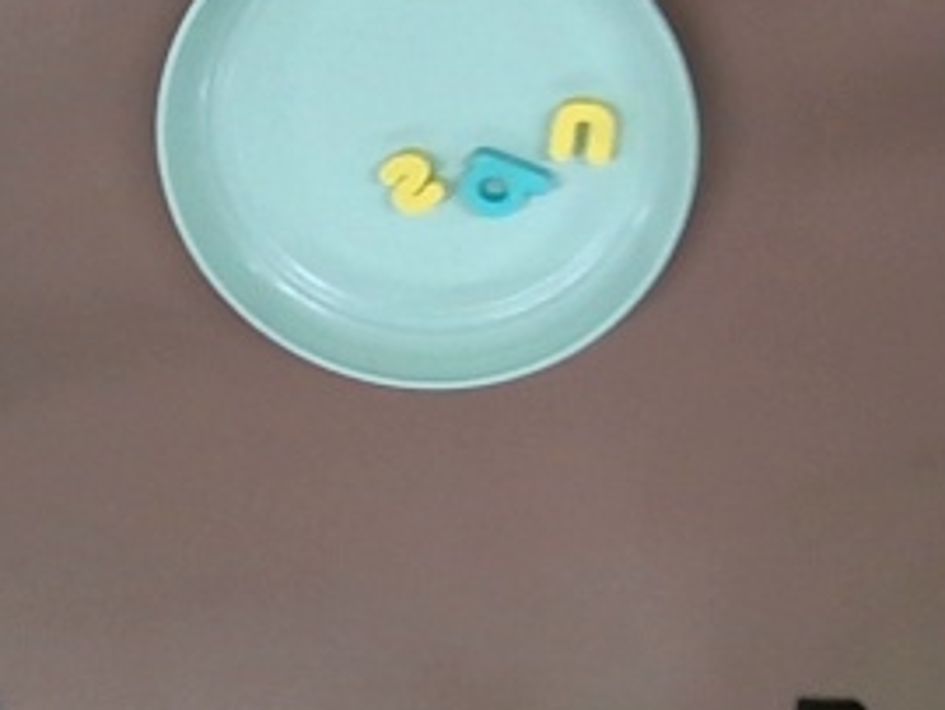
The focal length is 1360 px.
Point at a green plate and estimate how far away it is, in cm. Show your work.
Location: (351, 61)
Edges: (155, 136), (698, 136)
Size in pixels = 698 - 155 = 543 px
True size ≈ 20.0 cm
Depth = focal length × true size / size in pixels = 1360 × 20.0 / 543 = 50.1 cm
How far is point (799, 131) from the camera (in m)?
0.52
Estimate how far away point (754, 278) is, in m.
0.55
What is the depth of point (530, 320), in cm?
54.5
